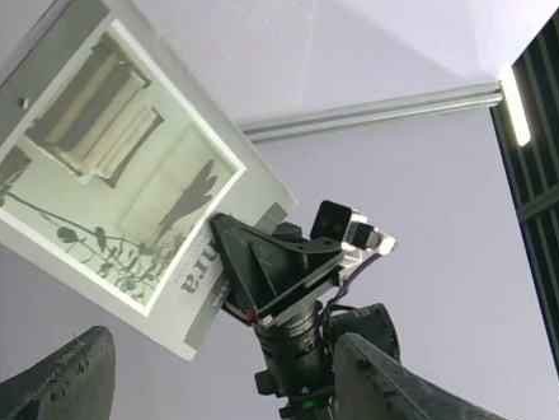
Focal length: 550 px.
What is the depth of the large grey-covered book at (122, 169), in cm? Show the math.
Real size ≈ 15.0 cm
Endpoints: (50, 273), (189, 75)
Size in pixels = √((189 − 50)² + (273 − 75)²) = 242 px
Depth = focal length × real size / size in pixels = 550 × 15.0 / 242 = 34.1 cm
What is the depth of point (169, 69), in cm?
33.7
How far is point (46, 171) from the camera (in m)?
0.309
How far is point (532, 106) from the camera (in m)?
2.670
